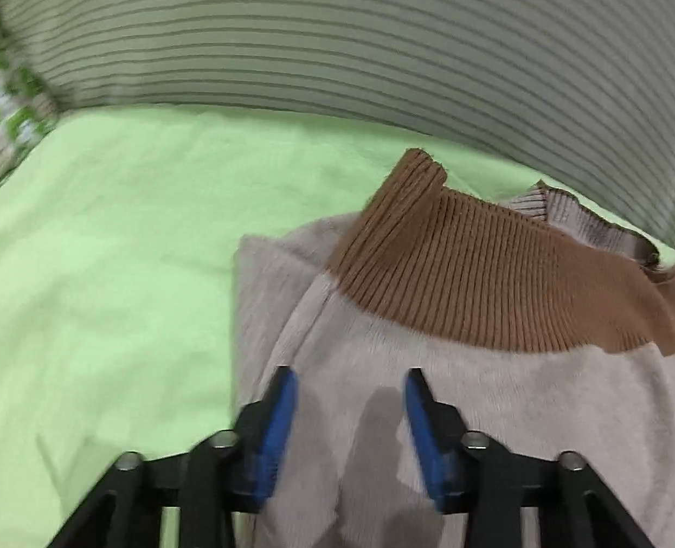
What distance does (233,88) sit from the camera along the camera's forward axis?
194 mm

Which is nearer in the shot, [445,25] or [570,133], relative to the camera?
[445,25]

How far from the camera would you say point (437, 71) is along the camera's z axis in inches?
6.77

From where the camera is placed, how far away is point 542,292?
175 millimetres

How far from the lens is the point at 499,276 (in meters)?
0.175

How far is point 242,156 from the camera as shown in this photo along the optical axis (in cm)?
18.5

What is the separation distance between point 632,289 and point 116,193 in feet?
1.213

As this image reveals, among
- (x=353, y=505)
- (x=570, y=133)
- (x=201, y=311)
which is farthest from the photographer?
(x=570, y=133)

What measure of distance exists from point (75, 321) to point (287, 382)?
12.3 centimetres

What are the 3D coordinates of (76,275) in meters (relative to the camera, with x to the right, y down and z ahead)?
(-0.144, -0.002, 0.142)

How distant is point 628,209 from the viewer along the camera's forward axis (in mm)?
207

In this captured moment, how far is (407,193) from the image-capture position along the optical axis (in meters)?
0.171

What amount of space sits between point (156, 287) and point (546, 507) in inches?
6.93

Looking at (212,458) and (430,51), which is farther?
(430,51)

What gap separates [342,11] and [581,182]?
0.213m

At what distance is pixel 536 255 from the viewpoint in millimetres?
182

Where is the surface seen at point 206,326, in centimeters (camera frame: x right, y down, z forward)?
(-6.0, 2.4, 14.4)
